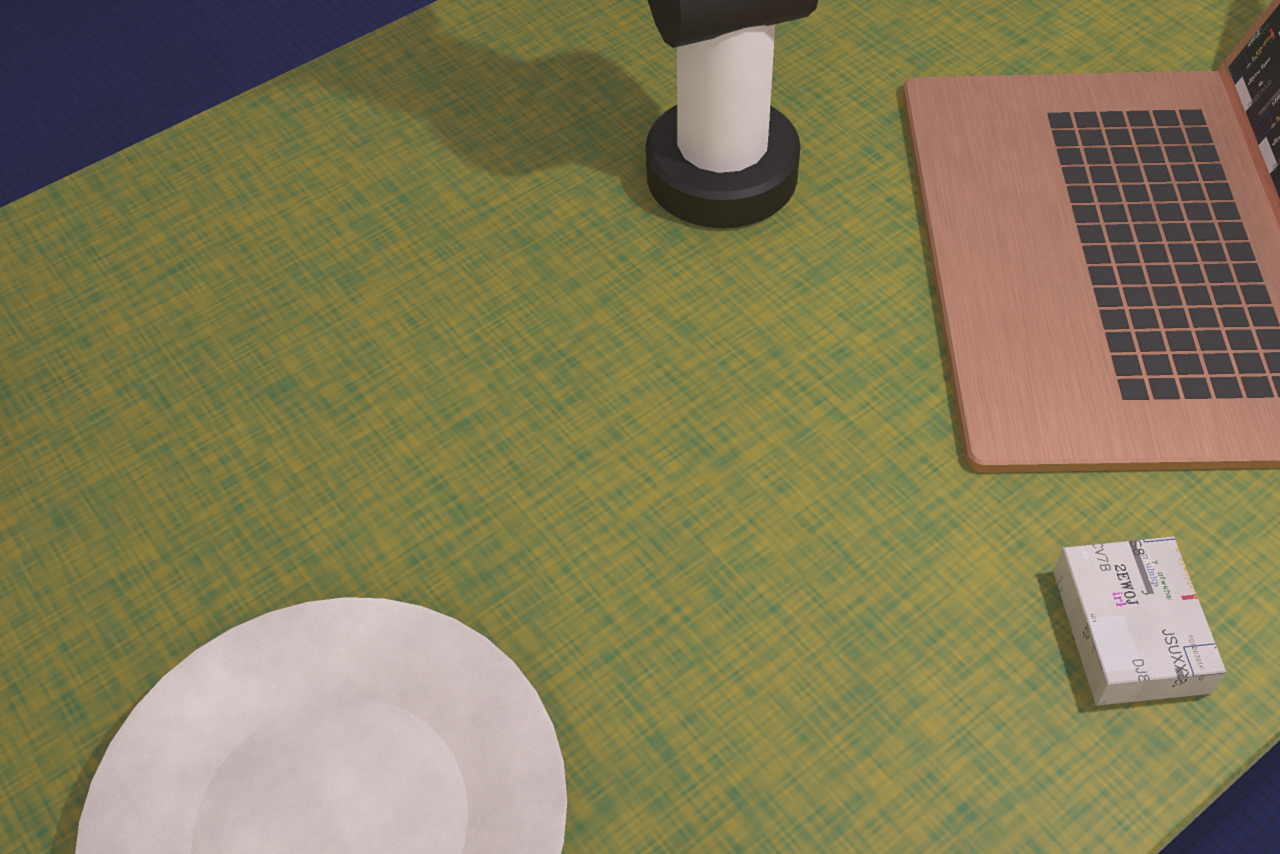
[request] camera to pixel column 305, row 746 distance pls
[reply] The depth is 73.5 centimeters.
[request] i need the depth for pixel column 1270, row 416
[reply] Its depth is about 83.6 centimeters.
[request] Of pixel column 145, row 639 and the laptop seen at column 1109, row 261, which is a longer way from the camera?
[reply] the laptop seen at column 1109, row 261
